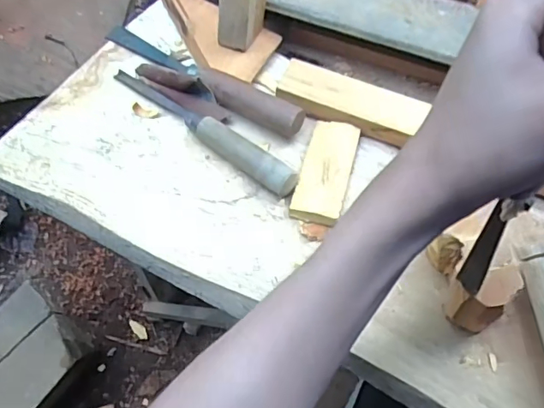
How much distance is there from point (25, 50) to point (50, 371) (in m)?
0.59

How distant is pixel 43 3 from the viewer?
3.268ft

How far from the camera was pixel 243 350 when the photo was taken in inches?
9.84

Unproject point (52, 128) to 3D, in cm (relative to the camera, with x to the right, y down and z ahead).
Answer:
(-23.1, -8.0, 52.8)

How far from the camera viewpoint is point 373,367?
42.3 cm

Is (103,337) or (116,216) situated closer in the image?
(116,216)

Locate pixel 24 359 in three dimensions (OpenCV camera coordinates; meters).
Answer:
(-0.408, 0.256, 0.827)

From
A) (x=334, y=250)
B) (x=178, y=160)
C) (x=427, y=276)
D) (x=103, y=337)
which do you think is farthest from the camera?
(x=103, y=337)

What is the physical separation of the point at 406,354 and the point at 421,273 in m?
0.07

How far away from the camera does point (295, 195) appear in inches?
19.16

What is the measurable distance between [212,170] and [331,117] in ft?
0.44

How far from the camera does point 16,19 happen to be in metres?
0.98

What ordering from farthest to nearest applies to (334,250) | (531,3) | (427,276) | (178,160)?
(178,160), (427,276), (334,250), (531,3)

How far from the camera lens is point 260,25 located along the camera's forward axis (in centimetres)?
56.4

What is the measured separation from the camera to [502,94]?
0.656 ft

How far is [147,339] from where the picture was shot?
40.86 inches

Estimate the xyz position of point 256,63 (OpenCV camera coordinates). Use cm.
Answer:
(-1.7, -15.6, 55.8)

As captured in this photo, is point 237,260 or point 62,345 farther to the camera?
point 62,345

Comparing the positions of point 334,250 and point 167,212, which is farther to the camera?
point 167,212

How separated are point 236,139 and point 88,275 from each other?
0.73 metres

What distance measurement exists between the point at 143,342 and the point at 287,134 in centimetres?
69.6

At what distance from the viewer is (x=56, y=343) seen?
848mm

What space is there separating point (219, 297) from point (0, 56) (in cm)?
76.0
